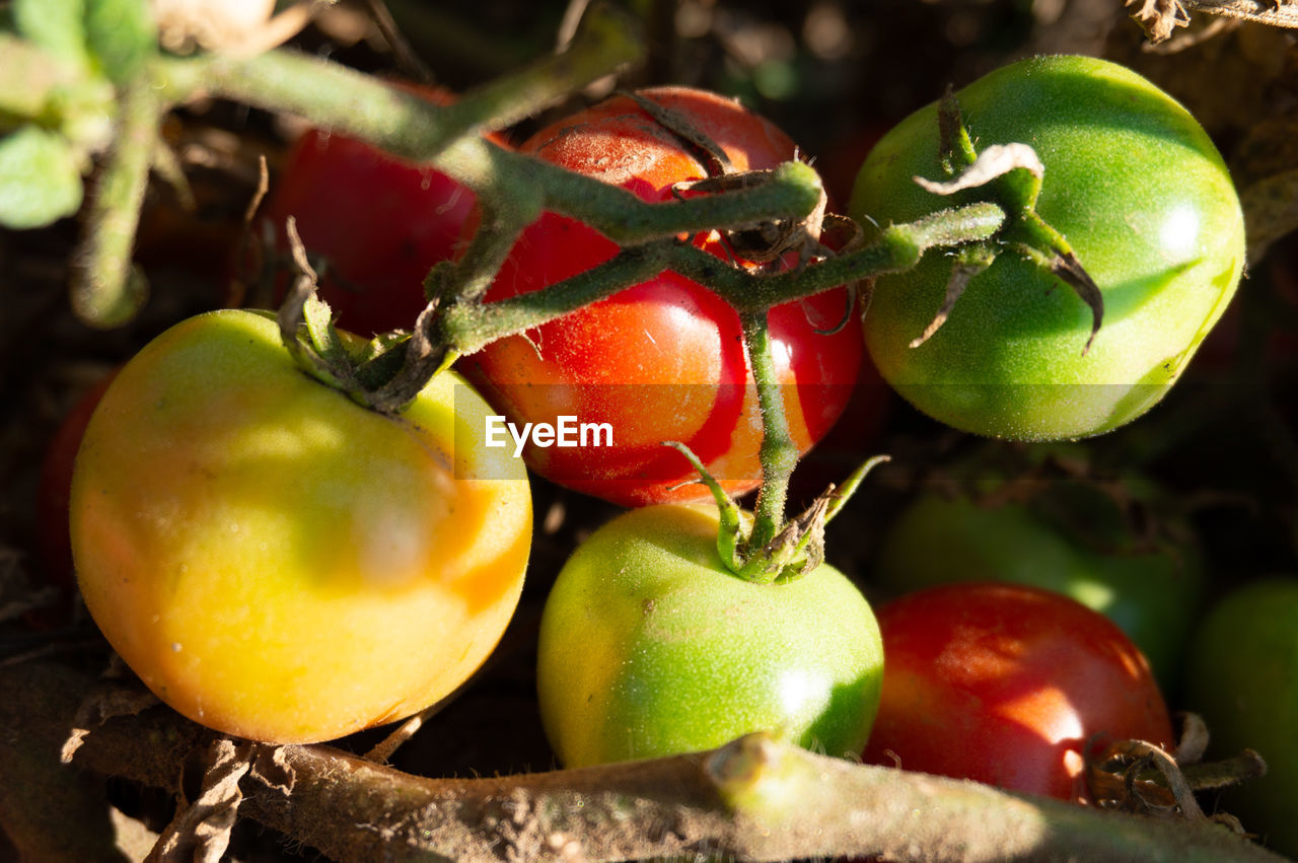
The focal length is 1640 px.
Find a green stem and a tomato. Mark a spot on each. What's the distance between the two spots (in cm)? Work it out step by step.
Green stem: pixel (712, 274), depth ~ 21.0 cm
Tomato: pixel (290, 536), depth ~ 20.0 cm
Offset in the image plane ~ 6.1 cm
Depth offset = 21.0 - 20.0 = 1.0 cm
Total distance = sqrt(offset in the image plane**2 + depth offset**2) = sqrt(6.1**2 + 1.0**2) = 6.2 cm
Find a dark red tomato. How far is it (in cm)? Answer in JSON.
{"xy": [656, 325], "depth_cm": 22.3}
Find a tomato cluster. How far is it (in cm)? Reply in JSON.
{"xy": [647, 612], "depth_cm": 22.1}
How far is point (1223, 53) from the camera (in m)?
0.278
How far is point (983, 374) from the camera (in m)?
0.226
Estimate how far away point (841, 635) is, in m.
0.224
